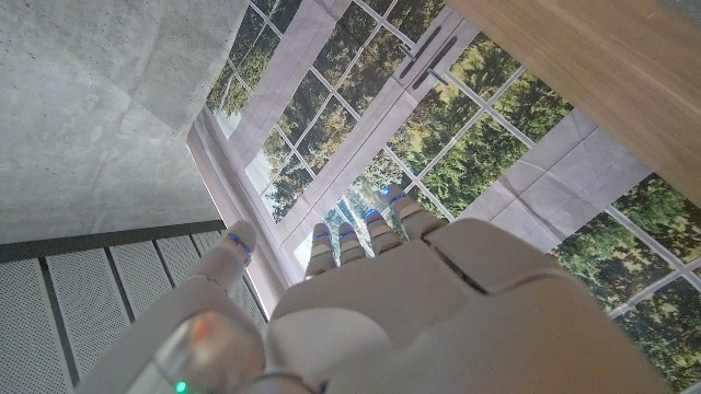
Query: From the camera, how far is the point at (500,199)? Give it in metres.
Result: 0.494 m
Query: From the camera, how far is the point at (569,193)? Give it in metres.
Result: 0.447 m
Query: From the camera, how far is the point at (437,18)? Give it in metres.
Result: 0.551 m
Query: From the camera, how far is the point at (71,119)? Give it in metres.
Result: 0.810 m
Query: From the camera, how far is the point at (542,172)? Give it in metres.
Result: 0.464 m
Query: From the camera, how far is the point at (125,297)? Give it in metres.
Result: 1.122 m
